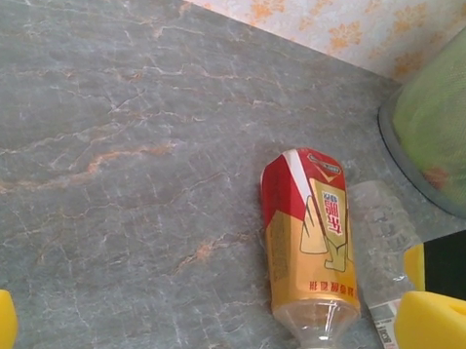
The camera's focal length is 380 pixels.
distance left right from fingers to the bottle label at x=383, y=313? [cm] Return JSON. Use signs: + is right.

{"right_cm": 16.3}

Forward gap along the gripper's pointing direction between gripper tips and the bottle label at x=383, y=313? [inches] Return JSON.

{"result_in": 7.3}

